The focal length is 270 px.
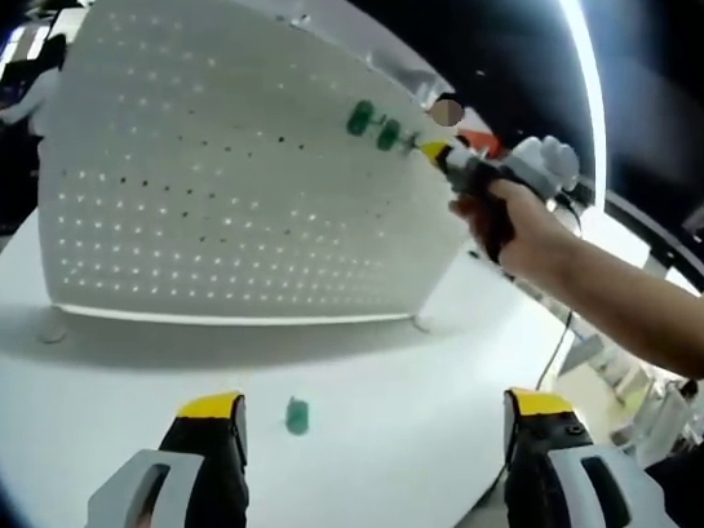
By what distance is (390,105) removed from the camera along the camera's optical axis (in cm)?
29.7

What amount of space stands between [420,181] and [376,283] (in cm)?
19.3

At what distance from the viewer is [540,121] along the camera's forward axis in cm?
272.5

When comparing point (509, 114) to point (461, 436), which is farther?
point (509, 114)

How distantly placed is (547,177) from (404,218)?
241 millimetres

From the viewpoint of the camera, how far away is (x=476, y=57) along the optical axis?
219.3 cm

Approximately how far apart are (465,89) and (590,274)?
150.70 inches

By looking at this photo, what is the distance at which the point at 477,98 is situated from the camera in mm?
2978

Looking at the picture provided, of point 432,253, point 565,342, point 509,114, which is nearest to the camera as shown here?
point 432,253

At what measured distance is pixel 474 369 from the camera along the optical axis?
0.530 meters

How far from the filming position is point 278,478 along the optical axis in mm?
201

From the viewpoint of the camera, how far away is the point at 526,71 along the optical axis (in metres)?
1.996

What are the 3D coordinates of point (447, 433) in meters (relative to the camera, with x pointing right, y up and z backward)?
(0.139, -0.255, -0.338)

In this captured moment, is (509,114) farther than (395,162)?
Yes

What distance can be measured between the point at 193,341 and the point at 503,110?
4138 mm

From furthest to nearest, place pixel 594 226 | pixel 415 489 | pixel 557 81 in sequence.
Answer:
pixel 594 226, pixel 557 81, pixel 415 489

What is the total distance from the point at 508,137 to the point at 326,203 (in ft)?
14.838

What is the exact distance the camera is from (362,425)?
1.003 feet

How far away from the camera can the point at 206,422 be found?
0.242 ft

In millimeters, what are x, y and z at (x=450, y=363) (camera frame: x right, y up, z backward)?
(201, -207, -517)

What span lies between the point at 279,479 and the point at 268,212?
28.9 cm

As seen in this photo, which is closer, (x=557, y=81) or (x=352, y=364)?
(x=352, y=364)

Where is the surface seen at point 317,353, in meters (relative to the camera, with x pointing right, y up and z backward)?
(-0.054, -0.133, -0.396)
